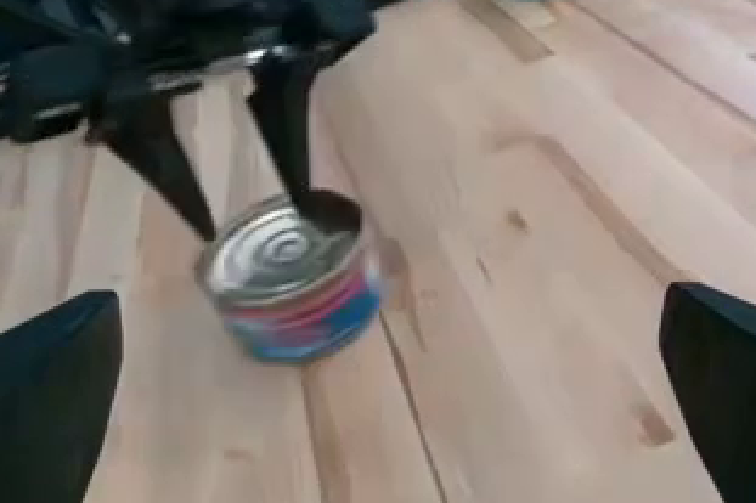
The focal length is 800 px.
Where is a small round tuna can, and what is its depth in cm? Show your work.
Pixel: (288, 266)
Edge pixels: (217, 309), (368, 249)
Apparent size = sqrt((368 - 217)^2 + (309 - 249)^2) = 162 px
Physical size ≈ 7.3 cm
Distance from the camera = focal length * physical size / apparent size = 800 * 7.3 / 162 = 36.0 cm
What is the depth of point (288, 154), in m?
0.405
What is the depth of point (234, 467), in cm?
33.3
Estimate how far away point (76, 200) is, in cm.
58.4
